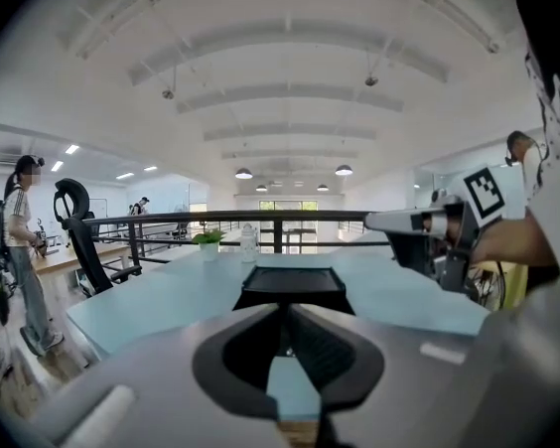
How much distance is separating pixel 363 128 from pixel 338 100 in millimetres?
1473

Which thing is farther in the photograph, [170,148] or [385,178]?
[385,178]

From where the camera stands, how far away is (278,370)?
0.185 m

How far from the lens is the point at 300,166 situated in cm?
585.9

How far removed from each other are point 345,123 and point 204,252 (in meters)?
4.886

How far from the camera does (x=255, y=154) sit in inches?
205.35

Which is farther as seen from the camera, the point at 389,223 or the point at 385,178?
the point at 385,178

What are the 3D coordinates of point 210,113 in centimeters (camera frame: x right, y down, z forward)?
(-183.7, -297.3, 330.7)

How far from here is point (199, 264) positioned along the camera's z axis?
0.675 metres

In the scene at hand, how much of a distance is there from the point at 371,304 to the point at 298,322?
1.289ft

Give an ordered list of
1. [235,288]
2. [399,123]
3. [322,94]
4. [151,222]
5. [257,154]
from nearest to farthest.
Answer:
[235,288]
[151,222]
[322,94]
[399,123]
[257,154]

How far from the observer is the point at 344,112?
129.76 inches

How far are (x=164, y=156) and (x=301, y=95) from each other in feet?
11.344

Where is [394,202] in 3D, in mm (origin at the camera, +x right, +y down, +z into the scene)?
(3400, -679, 3794)

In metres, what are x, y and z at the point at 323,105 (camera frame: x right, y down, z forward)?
(1.074, -2.983, 3.145)

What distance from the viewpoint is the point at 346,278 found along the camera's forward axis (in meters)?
0.537

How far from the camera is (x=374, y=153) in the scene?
14.206ft

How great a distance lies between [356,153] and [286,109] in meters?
3.126

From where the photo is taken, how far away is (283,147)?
5.020m

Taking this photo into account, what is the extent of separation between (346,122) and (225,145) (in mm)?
3953

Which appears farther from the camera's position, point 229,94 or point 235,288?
point 229,94

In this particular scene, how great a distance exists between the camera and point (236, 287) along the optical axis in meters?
0.472

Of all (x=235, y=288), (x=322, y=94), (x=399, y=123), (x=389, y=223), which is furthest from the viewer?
(x=399, y=123)
